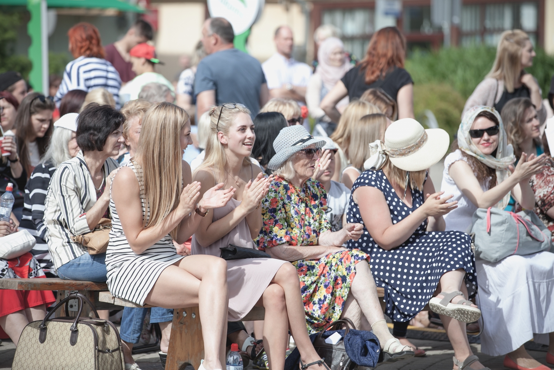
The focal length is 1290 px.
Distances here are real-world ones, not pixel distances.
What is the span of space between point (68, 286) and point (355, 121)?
3971 millimetres

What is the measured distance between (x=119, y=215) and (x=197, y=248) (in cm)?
100

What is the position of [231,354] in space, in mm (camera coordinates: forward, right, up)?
(7547, -267, -992)

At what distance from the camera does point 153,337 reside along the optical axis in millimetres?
9820

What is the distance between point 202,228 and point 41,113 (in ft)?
10.0

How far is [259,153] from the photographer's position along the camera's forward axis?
955cm

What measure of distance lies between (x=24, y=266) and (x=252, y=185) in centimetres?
189

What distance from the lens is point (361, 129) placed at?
9.93m

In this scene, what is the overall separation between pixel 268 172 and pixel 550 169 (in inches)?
82.1

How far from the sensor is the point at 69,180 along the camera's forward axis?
779 cm

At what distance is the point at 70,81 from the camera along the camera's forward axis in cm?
1293

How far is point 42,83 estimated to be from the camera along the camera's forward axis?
59.0 feet

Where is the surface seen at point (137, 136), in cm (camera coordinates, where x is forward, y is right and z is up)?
(855, -93, 32)

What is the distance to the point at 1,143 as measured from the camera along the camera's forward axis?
933 cm

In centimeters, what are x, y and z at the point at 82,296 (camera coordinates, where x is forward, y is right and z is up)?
(704, -107, -61)

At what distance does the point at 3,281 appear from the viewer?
7.10 m

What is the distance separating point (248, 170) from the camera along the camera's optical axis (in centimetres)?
834

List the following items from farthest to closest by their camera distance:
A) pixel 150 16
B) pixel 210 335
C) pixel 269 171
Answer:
pixel 150 16 > pixel 269 171 > pixel 210 335

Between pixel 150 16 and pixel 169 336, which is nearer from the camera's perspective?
pixel 169 336

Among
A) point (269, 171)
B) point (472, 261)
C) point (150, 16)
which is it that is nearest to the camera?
point (472, 261)

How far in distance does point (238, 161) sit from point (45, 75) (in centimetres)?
953

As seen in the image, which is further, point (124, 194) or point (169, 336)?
point (169, 336)
